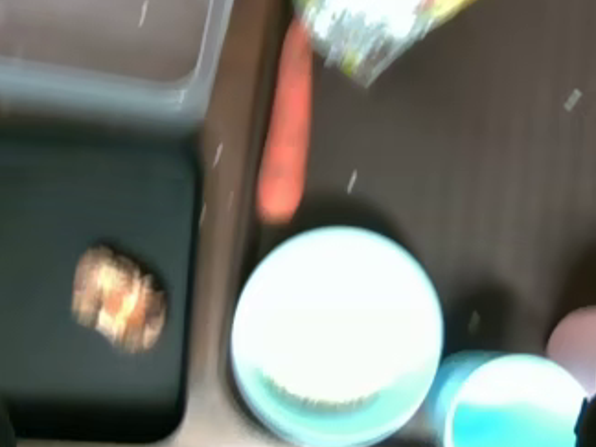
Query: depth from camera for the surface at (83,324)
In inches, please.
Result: Around 14.9 in
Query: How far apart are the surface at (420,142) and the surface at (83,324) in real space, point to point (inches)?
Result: Around 9.8 in
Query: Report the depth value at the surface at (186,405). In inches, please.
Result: Around 14.8 in
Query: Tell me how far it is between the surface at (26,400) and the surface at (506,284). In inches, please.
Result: Around 12.5 in
